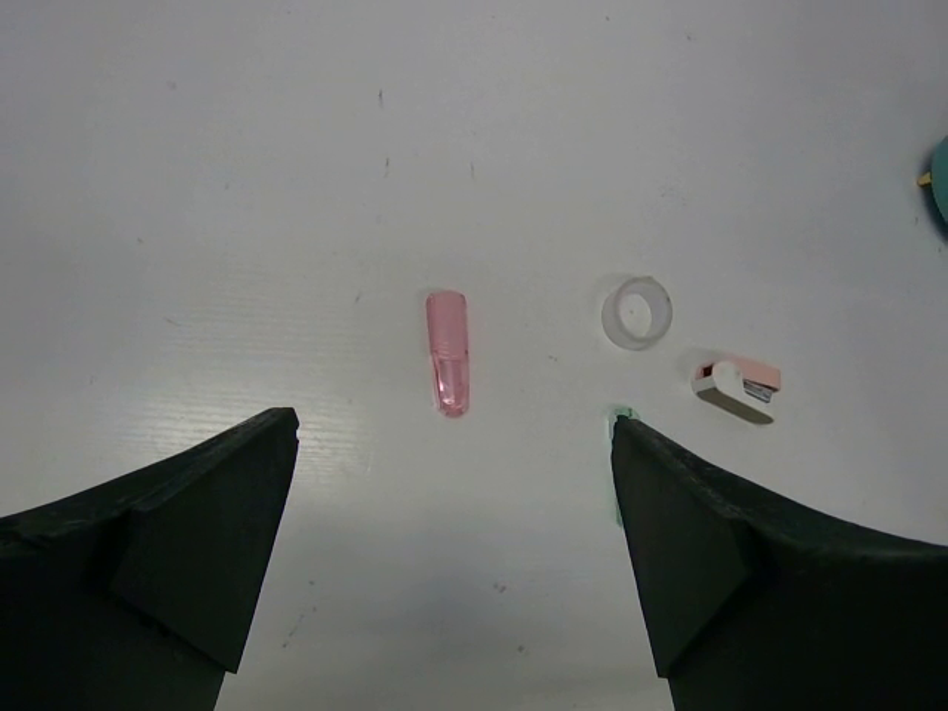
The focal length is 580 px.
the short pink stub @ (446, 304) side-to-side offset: 1.4 centimeters to the left
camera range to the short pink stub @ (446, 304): 39.6 centimeters
